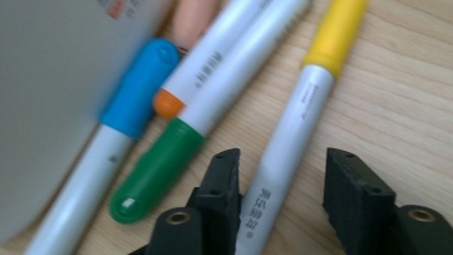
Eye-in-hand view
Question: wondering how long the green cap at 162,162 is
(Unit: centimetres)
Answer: 4.6 cm.

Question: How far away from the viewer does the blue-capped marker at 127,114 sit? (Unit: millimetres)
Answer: 116 mm.

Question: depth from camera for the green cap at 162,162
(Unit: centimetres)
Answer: 10.9 cm.

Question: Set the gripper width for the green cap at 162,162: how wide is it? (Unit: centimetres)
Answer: 1.6 cm.

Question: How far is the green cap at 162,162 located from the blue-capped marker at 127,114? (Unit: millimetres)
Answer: 28 mm.

